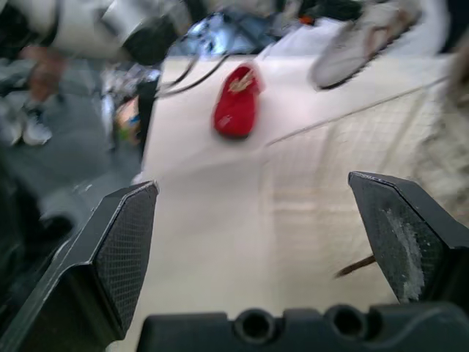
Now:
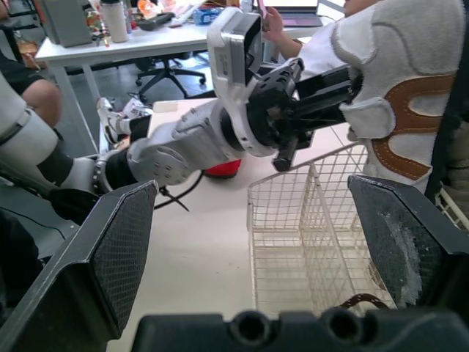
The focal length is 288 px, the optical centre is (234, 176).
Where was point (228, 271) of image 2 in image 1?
[242, 233]
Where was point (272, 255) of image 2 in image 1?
[288, 218]
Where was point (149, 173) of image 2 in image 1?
hidden
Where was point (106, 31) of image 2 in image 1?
out of view
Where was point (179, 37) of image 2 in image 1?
out of view
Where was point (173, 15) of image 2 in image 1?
out of view
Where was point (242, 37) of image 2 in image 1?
out of view
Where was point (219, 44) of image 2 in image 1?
out of view
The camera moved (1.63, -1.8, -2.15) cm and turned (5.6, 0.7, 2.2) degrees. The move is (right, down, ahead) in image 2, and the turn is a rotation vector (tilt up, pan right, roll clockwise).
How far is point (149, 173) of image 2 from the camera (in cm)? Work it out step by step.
In image 1: hidden, so can't triangulate
Depth by eye ≈ 30.0 cm
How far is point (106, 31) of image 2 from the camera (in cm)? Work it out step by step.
In image 1: out of view, so can't triangulate
Depth by eye ≈ 113.2 cm
